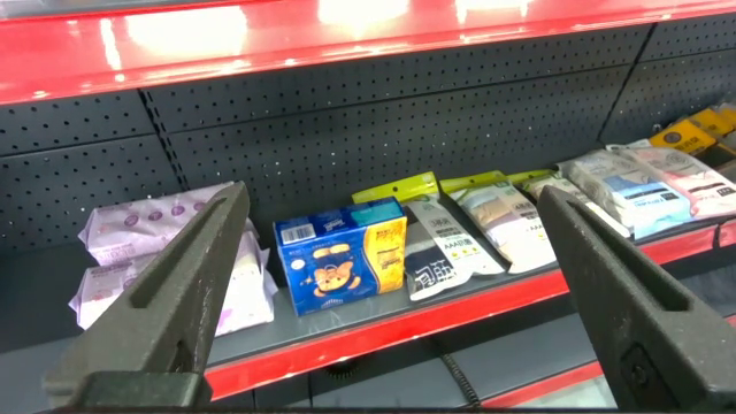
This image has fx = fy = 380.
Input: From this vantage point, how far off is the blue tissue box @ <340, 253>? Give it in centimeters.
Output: 46.6 cm.
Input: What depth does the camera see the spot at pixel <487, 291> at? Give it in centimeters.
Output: 55.1 cm.
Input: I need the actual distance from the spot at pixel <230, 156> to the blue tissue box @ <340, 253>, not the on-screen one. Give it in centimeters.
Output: 28.0 cm.
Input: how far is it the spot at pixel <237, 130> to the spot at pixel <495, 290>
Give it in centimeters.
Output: 46.6 cm.
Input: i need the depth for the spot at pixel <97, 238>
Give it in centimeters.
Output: 55.3 cm.
